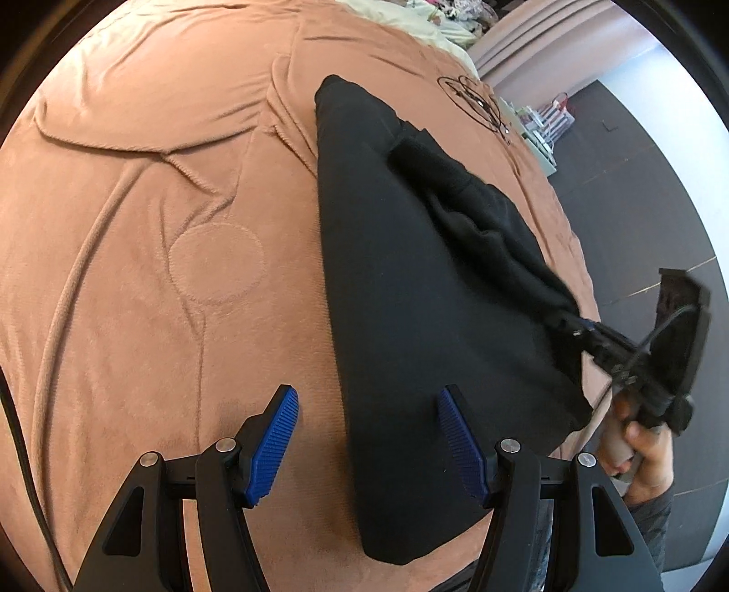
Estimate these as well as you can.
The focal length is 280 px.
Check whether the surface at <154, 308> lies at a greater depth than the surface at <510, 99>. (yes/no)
no
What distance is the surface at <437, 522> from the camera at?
0.106 m
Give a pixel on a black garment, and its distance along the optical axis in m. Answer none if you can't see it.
<410, 283>, 0.144 m
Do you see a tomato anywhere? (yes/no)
no
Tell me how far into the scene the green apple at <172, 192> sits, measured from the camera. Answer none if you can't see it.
none
